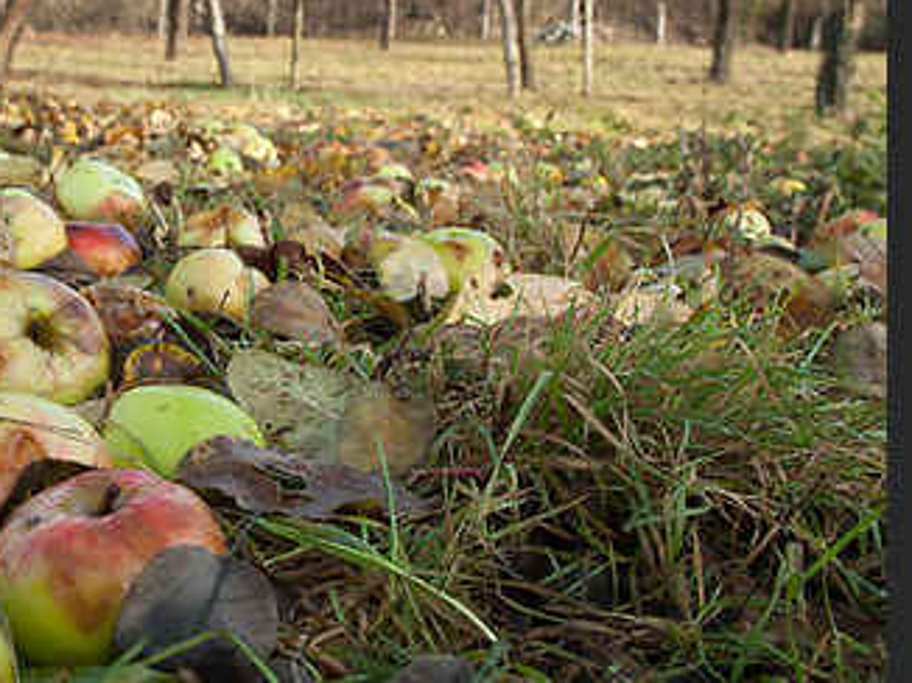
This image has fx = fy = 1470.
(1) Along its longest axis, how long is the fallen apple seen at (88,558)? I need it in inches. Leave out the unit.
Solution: 2.7
